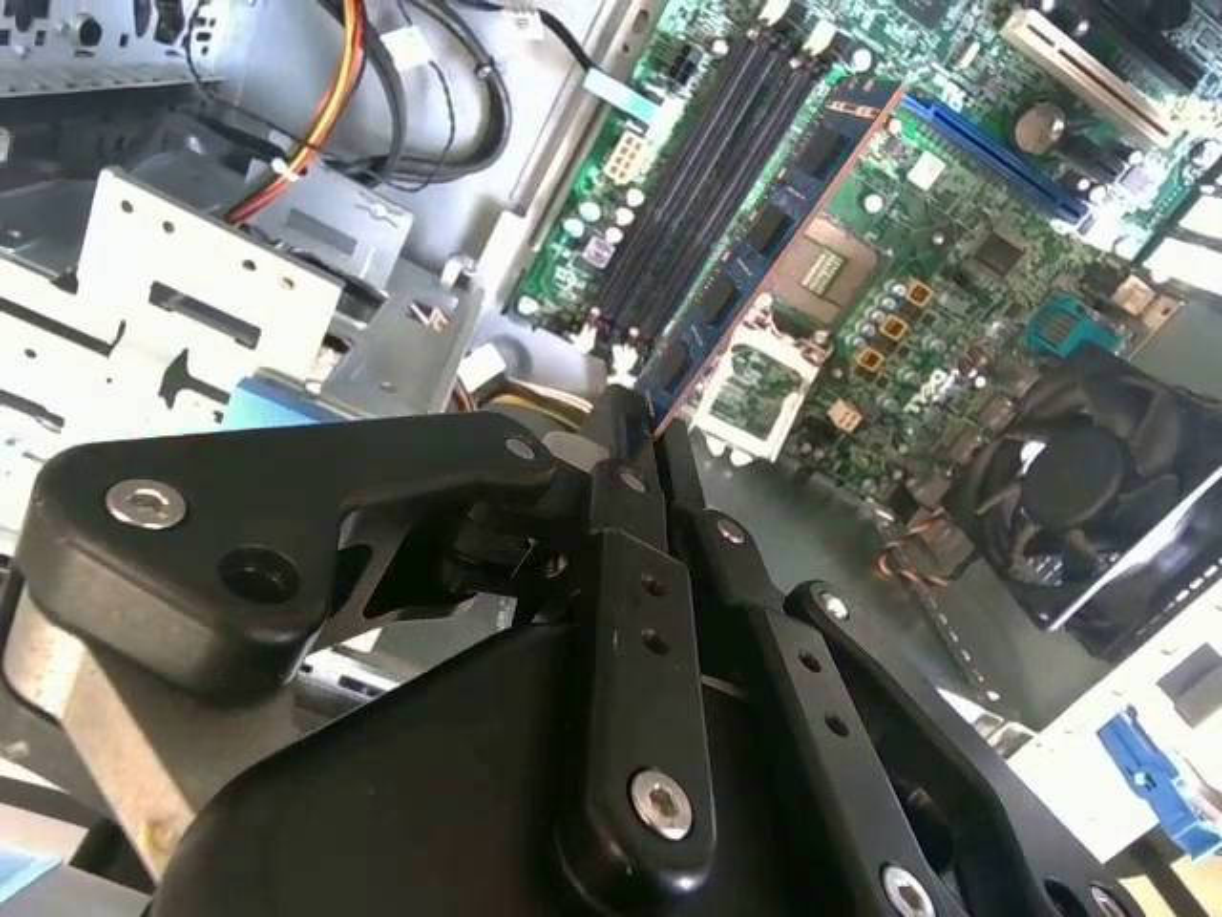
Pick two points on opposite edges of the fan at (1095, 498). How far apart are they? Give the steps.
Physical size ≈ 9.3 cm
Edges: (1005, 579), (1205, 401)
Size in the image = √((1205 − 1005)² + (579 − 401)²) = 268 px
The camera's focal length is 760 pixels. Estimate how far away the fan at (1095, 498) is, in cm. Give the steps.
Distance from the camera = focal length × physical size ÷ size in the image = 760 × 9.3 ÷ 268 = 26.4 cm
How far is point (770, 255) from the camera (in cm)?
14.0
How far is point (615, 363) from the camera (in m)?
0.352
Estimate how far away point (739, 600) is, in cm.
10.2
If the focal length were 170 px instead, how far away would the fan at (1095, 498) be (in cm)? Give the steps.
Distance from the camera = focal length × physical size ÷ size in the image = 170 × 9.3 ÷ 268 = 5.9 cm
